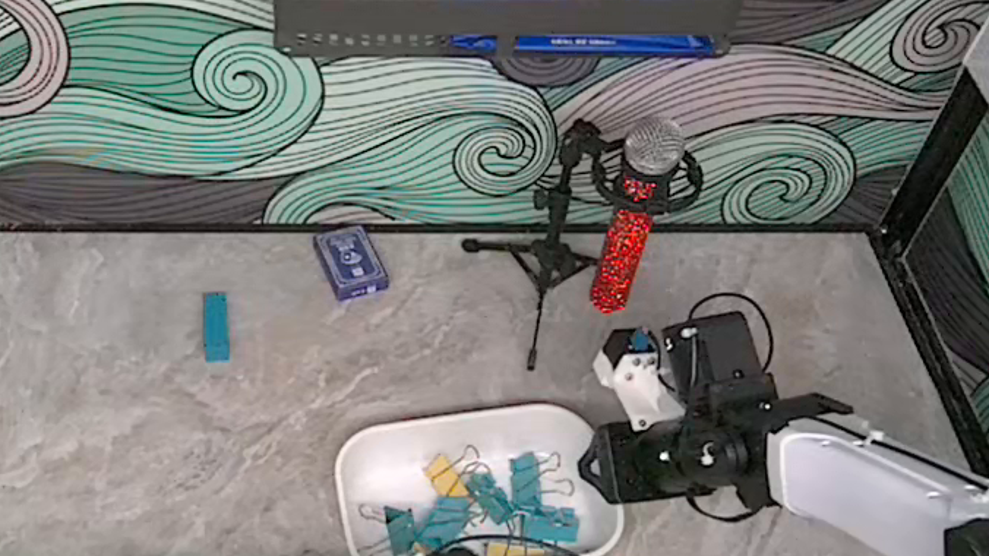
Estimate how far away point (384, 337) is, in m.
1.14
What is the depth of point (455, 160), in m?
1.22
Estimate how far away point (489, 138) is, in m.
1.19
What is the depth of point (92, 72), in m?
1.12
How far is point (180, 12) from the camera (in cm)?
106.9
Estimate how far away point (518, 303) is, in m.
1.17
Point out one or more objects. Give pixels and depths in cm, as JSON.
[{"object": "black microphone tripod stand", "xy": [588, 166], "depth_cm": 98.0}, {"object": "red glitter microphone", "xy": [653, 154], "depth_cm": 92.2}, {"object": "blue card box", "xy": [353, 267], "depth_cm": 118.3}]
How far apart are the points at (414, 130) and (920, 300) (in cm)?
62.3
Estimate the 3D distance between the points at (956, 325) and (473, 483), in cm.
60.1
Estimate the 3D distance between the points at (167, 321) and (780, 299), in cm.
67.8
